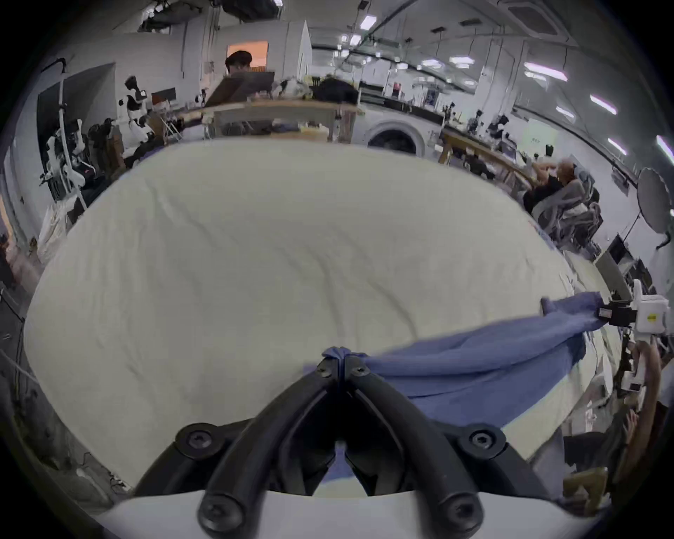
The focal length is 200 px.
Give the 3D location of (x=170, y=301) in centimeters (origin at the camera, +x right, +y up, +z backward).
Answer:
(-22.1, -4.2, -20.3)

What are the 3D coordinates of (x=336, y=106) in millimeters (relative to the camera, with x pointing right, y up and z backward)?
(-6, 852, -817)

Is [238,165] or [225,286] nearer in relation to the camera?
[225,286]

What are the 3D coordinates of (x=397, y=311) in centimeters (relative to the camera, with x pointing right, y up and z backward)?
(7.9, -5.5, -25.3)

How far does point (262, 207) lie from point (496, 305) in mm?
476

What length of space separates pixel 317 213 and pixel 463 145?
4.549 ft

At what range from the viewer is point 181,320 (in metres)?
0.193

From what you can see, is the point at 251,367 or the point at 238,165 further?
the point at 238,165

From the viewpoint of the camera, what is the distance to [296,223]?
338 millimetres

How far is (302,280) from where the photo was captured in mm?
263

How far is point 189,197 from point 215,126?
1082 millimetres

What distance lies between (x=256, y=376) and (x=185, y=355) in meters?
0.090

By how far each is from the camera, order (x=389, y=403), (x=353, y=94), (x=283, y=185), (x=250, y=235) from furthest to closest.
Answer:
(x=353, y=94)
(x=283, y=185)
(x=250, y=235)
(x=389, y=403)

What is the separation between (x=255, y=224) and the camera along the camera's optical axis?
1.051 feet

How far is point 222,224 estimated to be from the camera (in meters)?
0.309

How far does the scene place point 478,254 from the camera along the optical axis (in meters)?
0.377

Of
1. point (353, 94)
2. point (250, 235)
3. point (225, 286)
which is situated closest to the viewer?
point (225, 286)

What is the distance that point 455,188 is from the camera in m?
0.652

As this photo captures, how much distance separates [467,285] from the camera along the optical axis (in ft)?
1.007

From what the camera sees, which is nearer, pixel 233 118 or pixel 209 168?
pixel 209 168

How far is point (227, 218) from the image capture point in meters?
0.320

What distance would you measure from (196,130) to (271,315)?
369.4 cm

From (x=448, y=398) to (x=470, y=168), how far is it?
15.169 ft
